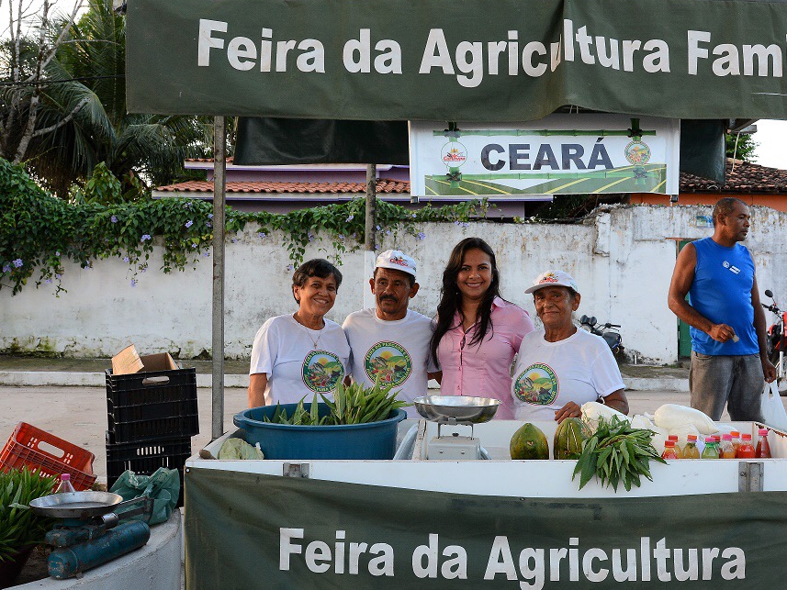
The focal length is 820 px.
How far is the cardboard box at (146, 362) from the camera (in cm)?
408.2
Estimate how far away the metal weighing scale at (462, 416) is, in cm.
296.7
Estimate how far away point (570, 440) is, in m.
2.959
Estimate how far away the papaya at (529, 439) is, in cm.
303.7
